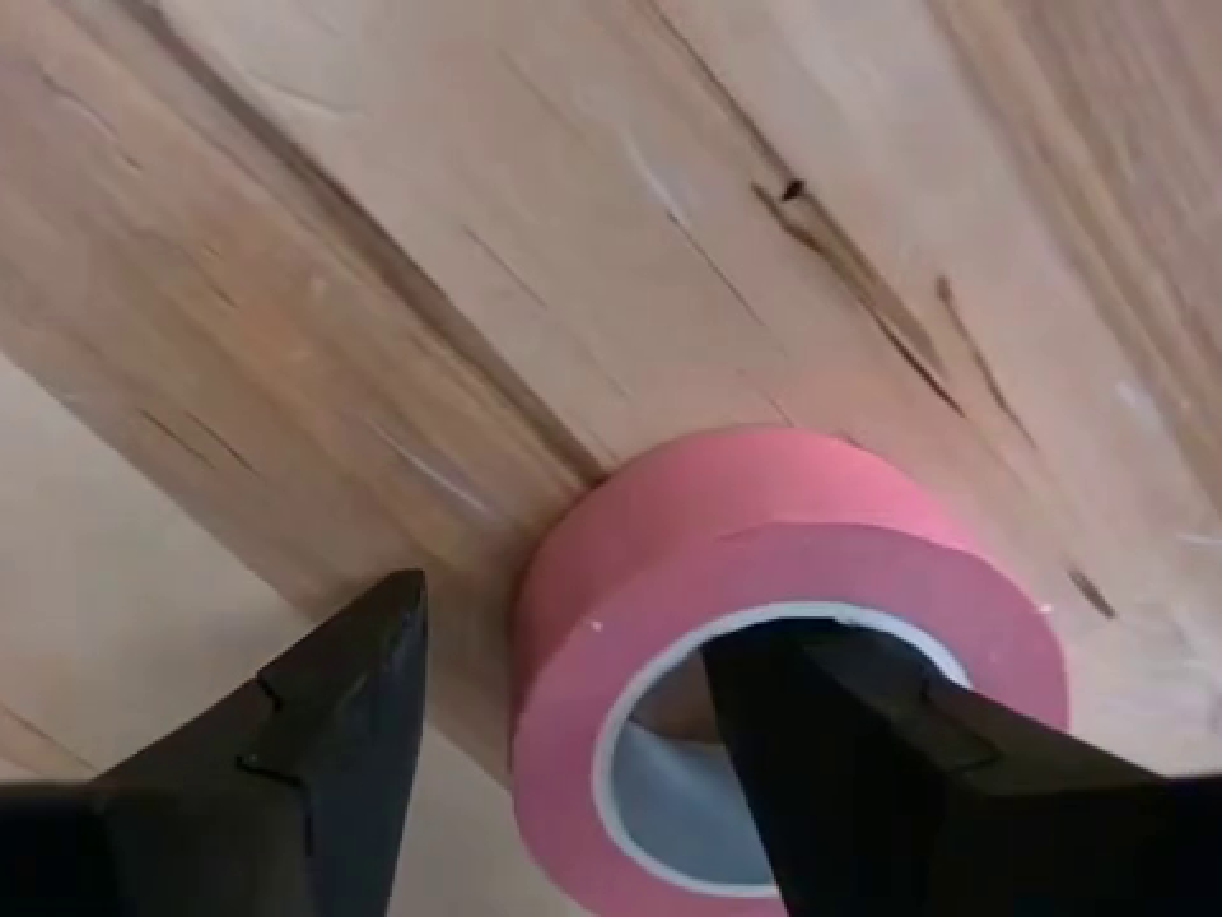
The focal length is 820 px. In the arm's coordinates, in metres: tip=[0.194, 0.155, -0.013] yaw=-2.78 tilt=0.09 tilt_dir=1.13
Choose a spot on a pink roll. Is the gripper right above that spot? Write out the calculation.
Pink roll: at (765, 574)
Spot straight below the gripper: (582, 597)
Error right in the picture ≈ 0.017 m
Error up in the picture ≈ 0.017 m
Picture right, in the arm's axes = (cos(yaw), sin(yaw)) = (cos(-2.78), sin(-2.78)) = (-0.935, -0.354)
Picture up, in the arm's axes = (-sin(yaw), cos(yaw)) = (0.354, -0.935)
Move = error right × picture right + error up × picture up = 0.017 × (-0.935, -0.354) + 0.017 × (0.354, -0.935) = (-0.010, -0.022) m
Goal = tip + move = (0.194, 0.155) + (-0.010, -0.022) = (0.184, 0.133) m
Length of the move = √((-0.010)² + (-0.022)²) = 0.024 m
Lined up (within 0.02 m)? 0.024 ≥ 0.02, so no
